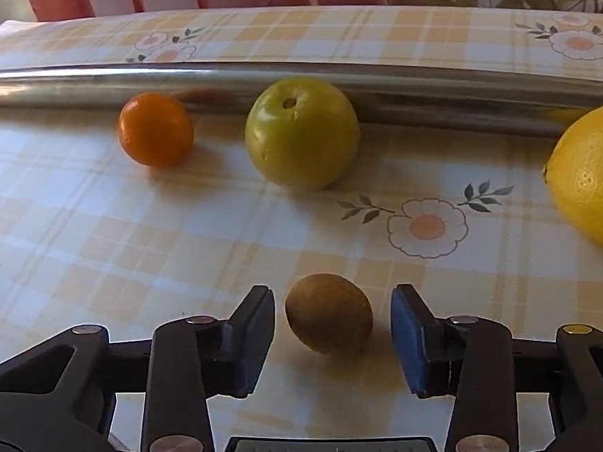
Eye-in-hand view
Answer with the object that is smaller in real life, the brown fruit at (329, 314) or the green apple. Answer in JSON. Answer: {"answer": "brown fruit"}
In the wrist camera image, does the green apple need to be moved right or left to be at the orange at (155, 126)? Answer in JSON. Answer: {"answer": "left"}
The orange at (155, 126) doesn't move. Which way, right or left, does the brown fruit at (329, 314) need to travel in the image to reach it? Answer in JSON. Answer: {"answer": "left"}
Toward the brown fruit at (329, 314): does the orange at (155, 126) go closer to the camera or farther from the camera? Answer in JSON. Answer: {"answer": "closer"}
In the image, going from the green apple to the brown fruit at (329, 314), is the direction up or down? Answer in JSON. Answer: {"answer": "down"}
